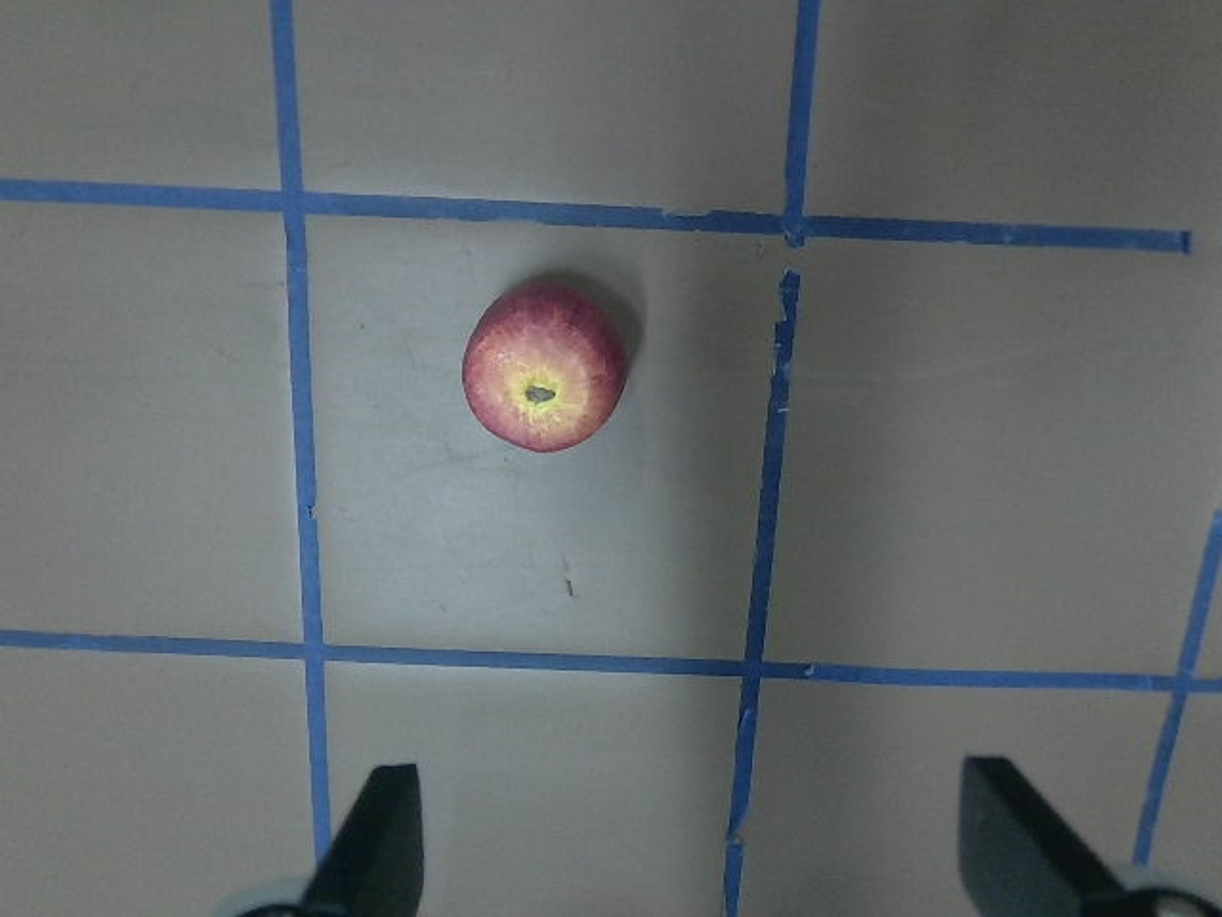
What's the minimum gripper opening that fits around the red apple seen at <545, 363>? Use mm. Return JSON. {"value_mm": 68}
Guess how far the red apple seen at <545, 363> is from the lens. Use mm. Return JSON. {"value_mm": 380}
